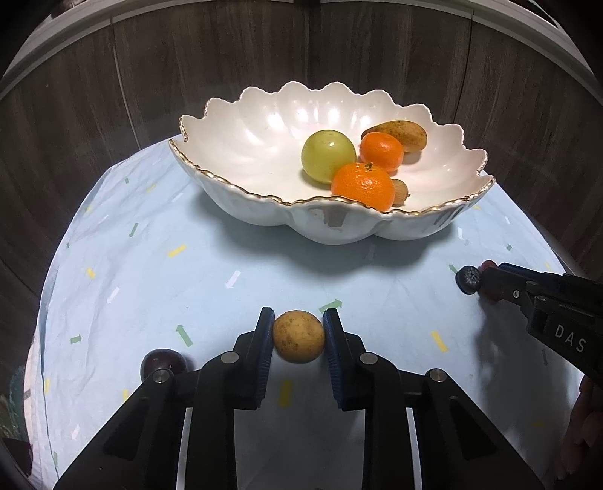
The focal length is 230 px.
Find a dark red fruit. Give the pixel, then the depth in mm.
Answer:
(164,364), 92 mm

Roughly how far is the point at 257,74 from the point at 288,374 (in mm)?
553

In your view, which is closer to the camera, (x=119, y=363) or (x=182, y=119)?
(x=119, y=363)

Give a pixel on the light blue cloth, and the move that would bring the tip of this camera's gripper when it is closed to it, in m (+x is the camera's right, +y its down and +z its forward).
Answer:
(151, 287), offset (-0.104, -0.013, 0.009)

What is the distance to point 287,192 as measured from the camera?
19.3 cm

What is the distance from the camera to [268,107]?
254mm

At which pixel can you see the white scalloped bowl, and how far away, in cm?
(234, 189), 10.0 cm

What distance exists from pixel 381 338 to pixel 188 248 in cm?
14.7

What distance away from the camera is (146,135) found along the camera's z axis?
322 mm

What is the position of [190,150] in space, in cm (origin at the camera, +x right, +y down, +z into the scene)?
(-8.3, -8.0, 15.0)

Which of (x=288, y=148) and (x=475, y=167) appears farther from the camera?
(x=288, y=148)

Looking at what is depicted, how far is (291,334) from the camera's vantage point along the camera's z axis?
0.337ft

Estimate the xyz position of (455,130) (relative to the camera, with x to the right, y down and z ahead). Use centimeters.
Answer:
(17.4, -13.9, 18.5)

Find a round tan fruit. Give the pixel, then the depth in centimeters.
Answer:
(299,339), 10.2 centimeters

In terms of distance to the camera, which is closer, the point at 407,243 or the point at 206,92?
the point at 407,243

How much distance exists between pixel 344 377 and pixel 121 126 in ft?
1.544

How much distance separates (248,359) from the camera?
7.7 centimetres

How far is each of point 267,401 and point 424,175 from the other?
0.241 metres

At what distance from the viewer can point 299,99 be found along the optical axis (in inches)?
10.41

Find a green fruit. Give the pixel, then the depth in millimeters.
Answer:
(328, 156), 172 millimeters

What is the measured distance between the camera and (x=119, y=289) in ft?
0.444

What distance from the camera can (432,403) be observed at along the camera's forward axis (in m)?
0.051
